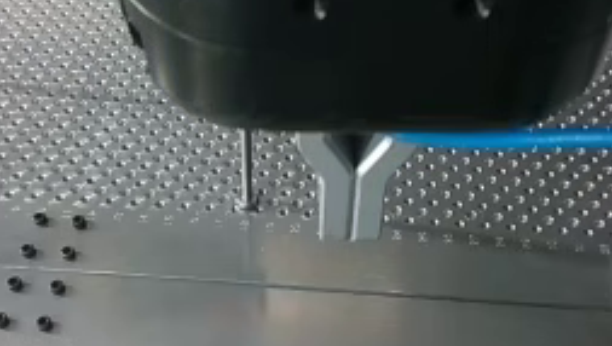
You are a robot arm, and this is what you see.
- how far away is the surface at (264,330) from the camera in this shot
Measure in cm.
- approximately 51.5 cm
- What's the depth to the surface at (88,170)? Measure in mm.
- approximately 609 mm
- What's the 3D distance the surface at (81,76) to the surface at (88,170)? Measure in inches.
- approximately 4.9 in
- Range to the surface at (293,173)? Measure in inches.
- approximately 24.3 in
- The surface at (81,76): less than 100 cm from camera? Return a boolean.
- true
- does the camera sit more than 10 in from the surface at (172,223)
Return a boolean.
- true
